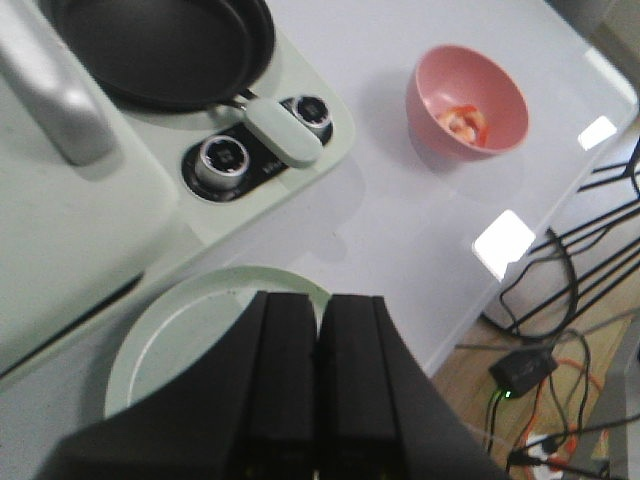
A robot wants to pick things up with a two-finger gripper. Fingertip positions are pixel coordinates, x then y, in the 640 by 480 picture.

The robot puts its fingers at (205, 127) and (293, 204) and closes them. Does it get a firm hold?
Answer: No

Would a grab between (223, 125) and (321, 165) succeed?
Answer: Yes

